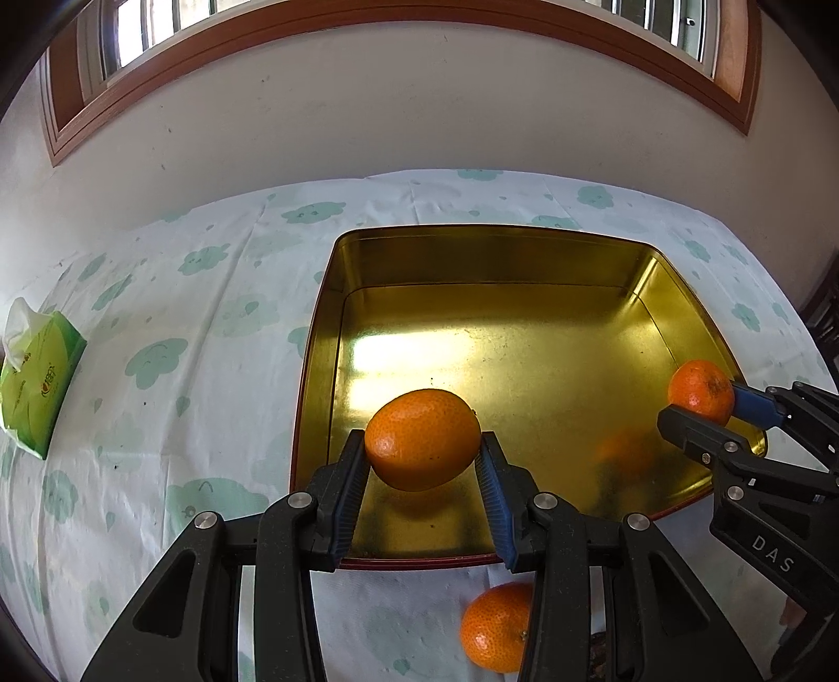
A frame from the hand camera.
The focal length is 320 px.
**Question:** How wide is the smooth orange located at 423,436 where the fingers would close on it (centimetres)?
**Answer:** roughly 3.9 centimetres

